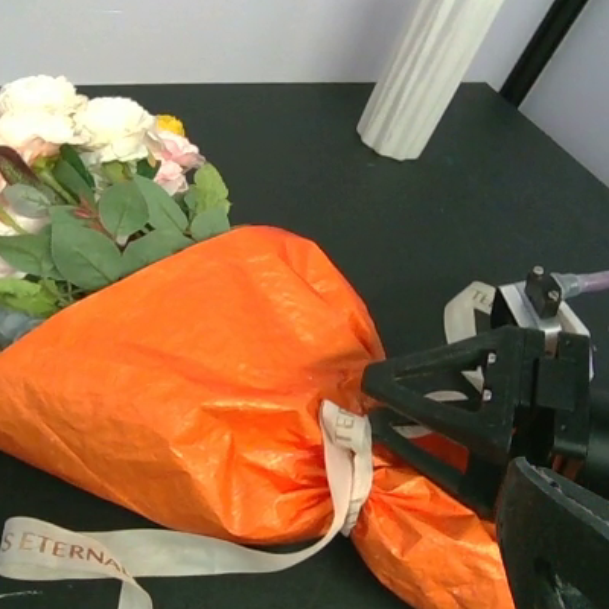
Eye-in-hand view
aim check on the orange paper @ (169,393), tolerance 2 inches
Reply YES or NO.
NO
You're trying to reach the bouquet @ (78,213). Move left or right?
Confirmed: left.
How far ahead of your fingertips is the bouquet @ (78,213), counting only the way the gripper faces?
It's 274 millimetres.
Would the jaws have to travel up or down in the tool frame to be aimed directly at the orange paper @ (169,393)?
Shift down.
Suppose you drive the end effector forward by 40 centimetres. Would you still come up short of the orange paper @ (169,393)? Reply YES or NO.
NO
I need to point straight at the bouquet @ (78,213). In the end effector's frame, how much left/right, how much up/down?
Move 94 millimetres to the left and 43 millimetres down.
